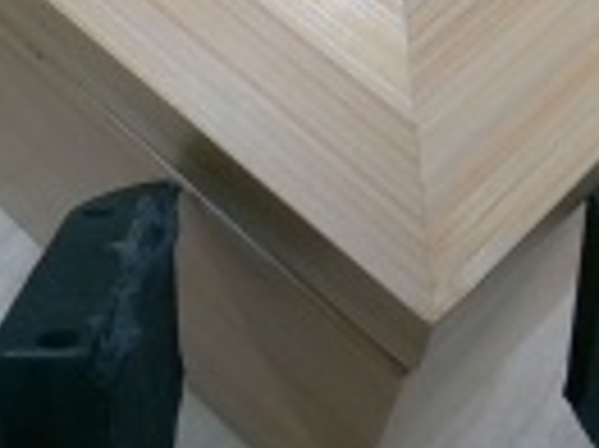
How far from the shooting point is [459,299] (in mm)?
85

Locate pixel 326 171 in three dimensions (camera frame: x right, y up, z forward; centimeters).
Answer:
(0.3, 0.5, 9.0)

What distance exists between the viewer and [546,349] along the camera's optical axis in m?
0.171

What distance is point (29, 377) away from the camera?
0.246 feet

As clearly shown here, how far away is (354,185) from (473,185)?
11 millimetres

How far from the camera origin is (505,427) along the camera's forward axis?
165mm

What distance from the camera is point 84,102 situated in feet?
0.356

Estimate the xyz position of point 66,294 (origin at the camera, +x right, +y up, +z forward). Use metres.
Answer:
(-0.020, -0.006, 0.083)

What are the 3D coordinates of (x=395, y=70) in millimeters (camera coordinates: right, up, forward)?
(9, 14, 96)

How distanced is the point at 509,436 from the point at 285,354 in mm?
67

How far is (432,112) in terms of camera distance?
0.308 feet

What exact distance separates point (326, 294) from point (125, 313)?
0.021 meters

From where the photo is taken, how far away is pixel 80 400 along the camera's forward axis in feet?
0.245

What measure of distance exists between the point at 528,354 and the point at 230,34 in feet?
0.312

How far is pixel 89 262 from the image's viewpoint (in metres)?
0.088

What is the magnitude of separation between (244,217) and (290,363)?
0.080 feet

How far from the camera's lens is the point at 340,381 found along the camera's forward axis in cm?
10.5
